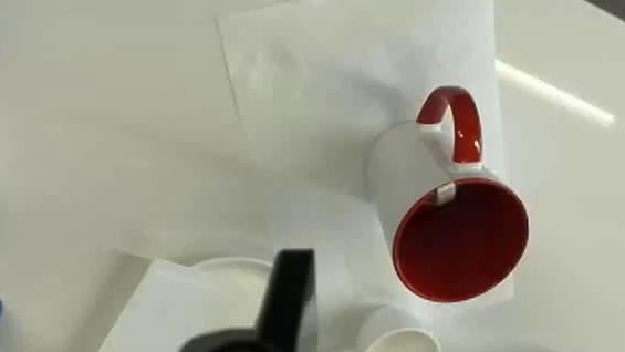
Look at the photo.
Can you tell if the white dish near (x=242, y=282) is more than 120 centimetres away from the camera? No.
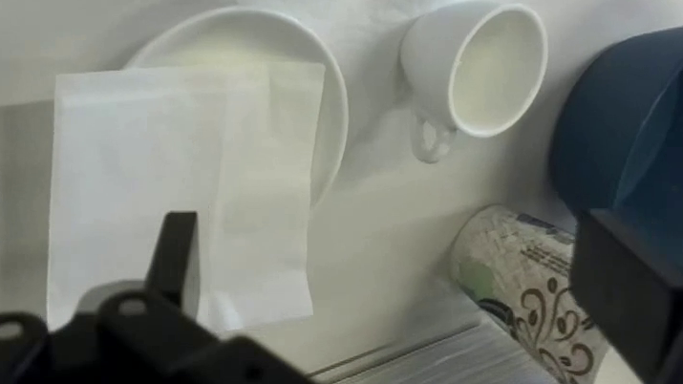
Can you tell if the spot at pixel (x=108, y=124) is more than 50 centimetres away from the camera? No.
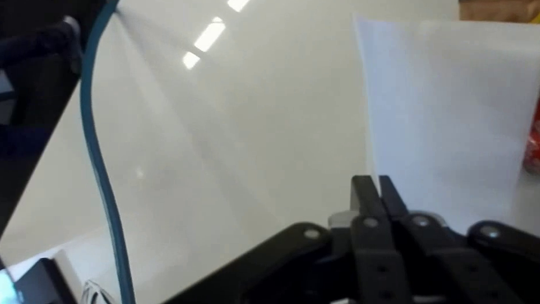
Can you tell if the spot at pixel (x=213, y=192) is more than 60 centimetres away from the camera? No.
